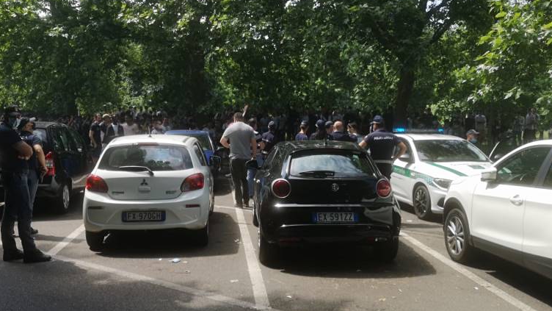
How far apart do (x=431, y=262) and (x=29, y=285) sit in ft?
15.3

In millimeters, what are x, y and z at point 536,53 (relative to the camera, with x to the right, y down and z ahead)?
(4428, -1733, 9934)

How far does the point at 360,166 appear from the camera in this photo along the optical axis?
23.9 ft

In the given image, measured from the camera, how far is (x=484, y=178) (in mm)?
6570

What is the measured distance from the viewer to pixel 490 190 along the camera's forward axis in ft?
21.5

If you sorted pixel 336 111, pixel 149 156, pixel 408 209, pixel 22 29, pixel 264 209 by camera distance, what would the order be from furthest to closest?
pixel 336 111, pixel 22 29, pixel 408 209, pixel 149 156, pixel 264 209

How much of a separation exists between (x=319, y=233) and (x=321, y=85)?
14.6 meters

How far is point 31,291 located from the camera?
6045mm

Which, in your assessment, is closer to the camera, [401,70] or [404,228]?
[404,228]

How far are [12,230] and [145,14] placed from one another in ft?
48.0

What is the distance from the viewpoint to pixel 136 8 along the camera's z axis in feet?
70.1

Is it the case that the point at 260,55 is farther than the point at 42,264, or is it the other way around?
the point at 260,55

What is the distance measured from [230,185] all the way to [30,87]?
484 inches

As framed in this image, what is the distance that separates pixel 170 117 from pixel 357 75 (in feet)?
33.6

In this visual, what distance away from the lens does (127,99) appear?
45060 millimetres

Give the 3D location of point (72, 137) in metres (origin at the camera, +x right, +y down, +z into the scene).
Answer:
(-4.18, -0.36, 12.42)

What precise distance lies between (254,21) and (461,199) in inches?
460

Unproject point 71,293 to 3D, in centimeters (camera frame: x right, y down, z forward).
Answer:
(-204, 138, 597)

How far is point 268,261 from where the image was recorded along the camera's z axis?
7203 mm

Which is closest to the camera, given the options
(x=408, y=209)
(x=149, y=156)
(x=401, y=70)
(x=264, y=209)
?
(x=264, y=209)

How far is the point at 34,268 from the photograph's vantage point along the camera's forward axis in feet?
23.1

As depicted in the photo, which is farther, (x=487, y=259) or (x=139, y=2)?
(x=139, y=2)

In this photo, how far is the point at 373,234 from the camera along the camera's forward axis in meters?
6.89
